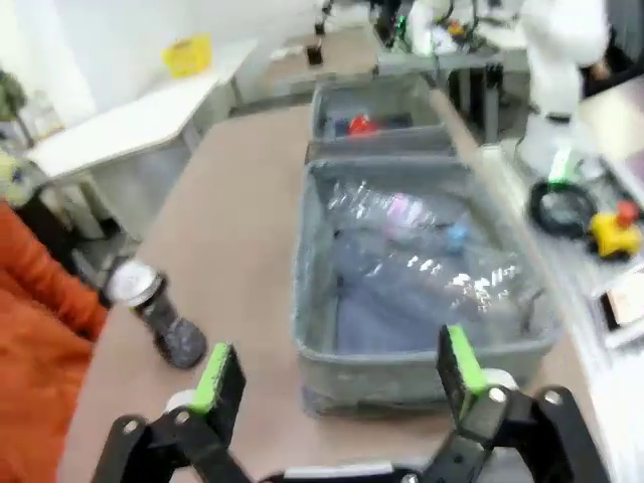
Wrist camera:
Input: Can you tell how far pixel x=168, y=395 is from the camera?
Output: It's roughly 14.1 in from the lens.
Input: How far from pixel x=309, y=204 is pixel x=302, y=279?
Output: About 4.2 in apart.
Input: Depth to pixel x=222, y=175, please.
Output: About 27.1 in from the camera.
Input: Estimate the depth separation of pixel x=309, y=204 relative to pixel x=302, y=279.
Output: About 3.1 in.
